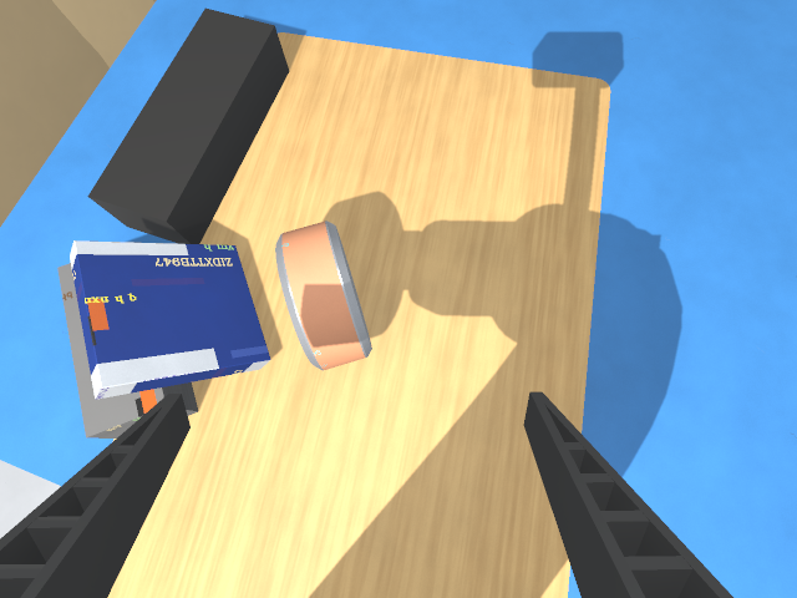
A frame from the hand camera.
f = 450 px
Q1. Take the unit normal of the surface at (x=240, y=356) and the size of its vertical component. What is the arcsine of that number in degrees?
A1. 47°

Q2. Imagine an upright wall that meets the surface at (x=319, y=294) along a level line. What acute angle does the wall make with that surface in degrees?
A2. 71°

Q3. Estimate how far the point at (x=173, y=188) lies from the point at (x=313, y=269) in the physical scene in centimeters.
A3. 13.6 cm

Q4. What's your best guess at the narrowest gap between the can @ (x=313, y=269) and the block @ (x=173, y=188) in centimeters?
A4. 7.9 cm

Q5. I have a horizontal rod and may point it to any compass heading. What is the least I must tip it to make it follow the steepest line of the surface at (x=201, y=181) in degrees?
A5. 90°

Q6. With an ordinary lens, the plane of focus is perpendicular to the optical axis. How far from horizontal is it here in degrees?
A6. 18°

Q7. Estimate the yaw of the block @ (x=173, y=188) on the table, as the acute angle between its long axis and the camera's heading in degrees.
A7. 23°

